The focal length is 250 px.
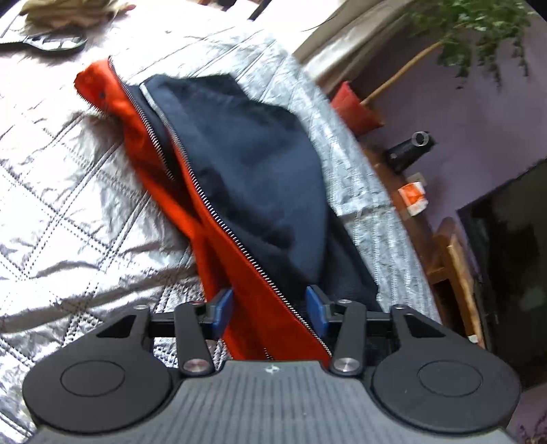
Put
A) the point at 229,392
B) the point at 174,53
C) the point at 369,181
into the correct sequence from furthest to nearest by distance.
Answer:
the point at 369,181 → the point at 174,53 → the point at 229,392

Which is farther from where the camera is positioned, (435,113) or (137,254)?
(435,113)

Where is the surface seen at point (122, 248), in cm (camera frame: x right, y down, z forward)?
(-9.1, 1.0, 13.7)

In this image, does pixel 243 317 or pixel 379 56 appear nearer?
pixel 243 317

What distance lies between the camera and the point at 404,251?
392 millimetres

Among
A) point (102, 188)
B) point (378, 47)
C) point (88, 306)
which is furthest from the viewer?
point (378, 47)

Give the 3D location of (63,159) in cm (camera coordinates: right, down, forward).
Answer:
(-14.3, -5.0, 12.6)

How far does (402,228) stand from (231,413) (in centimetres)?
46.3

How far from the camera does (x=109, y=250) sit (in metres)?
0.131

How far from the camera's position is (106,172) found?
0.146 meters

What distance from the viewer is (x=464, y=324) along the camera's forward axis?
0.715 metres

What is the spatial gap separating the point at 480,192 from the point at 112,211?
134.5 cm

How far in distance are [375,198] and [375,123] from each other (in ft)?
2.005

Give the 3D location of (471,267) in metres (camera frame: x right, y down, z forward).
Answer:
(0.870, 0.155, 0.844)

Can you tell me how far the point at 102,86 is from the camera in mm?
125

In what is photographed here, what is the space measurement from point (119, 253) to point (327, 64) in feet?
3.586

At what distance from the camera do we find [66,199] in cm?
12.1

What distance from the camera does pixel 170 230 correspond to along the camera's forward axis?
0.162 metres

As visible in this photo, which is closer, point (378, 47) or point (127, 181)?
point (127, 181)

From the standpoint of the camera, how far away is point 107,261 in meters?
0.128

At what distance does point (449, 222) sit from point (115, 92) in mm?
1236

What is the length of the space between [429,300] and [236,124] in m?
0.437

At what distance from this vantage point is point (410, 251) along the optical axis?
0.411 m
